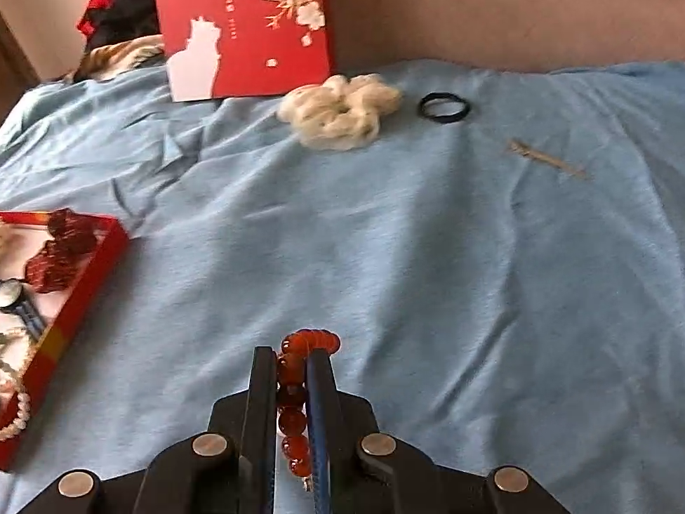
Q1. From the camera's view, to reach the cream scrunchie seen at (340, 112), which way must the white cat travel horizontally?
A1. Right

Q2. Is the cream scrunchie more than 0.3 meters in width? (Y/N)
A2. N

